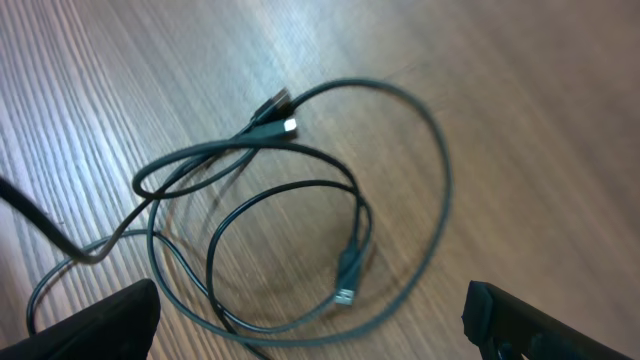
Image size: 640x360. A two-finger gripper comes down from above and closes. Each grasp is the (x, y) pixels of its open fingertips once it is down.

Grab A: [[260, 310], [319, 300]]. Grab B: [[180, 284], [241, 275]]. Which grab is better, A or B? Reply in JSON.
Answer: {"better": "B", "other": "misses"}

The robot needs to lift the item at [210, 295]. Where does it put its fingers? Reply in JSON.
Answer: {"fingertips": [[193, 298], [232, 292]]}

